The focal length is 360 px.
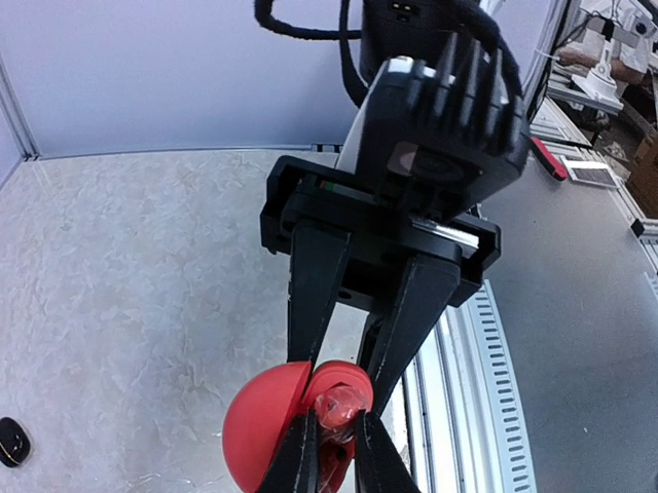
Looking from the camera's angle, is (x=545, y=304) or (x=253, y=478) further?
(x=545, y=304)

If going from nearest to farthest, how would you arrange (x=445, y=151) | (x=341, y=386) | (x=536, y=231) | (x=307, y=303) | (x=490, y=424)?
(x=445, y=151)
(x=341, y=386)
(x=307, y=303)
(x=490, y=424)
(x=536, y=231)

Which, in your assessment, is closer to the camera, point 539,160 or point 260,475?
point 260,475

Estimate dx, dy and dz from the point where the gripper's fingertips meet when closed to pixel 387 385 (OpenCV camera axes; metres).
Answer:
(0.018, -0.003, 0.023)

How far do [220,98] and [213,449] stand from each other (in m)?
0.54

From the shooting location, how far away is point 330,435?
8.8 centimetres

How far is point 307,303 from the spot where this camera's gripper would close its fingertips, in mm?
43

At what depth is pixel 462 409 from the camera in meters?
0.33

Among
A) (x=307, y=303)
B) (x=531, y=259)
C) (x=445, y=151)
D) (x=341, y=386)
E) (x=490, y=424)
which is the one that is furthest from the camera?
(x=531, y=259)

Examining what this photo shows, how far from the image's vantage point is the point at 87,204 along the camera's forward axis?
18.72 inches

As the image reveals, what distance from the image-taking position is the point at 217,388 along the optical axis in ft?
1.08

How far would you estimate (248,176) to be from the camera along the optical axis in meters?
0.53

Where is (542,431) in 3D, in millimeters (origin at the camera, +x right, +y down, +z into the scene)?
(227, 197, 308)

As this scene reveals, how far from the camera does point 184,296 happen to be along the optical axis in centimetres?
39.3

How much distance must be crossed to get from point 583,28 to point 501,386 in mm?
574

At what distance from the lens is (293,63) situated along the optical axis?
538mm

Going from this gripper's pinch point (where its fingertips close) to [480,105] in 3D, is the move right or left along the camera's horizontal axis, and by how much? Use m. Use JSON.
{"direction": "right", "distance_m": 0.027}

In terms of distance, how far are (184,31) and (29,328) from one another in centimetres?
48.9

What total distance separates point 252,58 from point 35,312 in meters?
0.49

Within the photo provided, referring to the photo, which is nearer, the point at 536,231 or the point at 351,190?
the point at 351,190

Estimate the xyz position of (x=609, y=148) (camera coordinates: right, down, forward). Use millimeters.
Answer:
(2437, -865, 2439)

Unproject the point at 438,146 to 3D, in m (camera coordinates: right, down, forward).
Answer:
(0.021, -0.020, 0.068)

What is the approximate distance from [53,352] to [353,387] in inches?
16.06

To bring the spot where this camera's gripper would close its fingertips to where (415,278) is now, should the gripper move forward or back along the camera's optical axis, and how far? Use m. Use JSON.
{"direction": "forward", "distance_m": 0.030}

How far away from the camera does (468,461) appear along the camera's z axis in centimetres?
29.2

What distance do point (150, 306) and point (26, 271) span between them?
0.749 feet

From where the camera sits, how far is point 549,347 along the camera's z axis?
373mm
